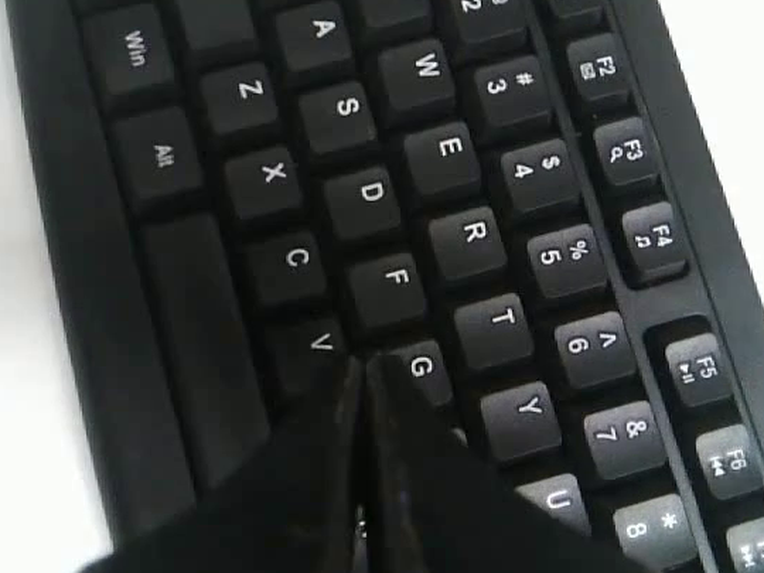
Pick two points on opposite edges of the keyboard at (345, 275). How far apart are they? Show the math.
True size ≈ 14.7 cm
Opposite edges: (57, 275), (750, 275)
Size in the image = 750 − 57 = 693 px
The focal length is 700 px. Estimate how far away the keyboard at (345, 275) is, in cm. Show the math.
Distance from the camera = focal length × true size / size in the image = 700 × 14.7 / 693 = 14.8 cm
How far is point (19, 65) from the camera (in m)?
0.154
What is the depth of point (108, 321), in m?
0.147
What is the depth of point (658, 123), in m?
0.152
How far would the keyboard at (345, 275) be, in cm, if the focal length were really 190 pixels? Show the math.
Distance from the camera = focal length × true size / size in the image = 190 × 14.7 / 693 = 4.0 cm
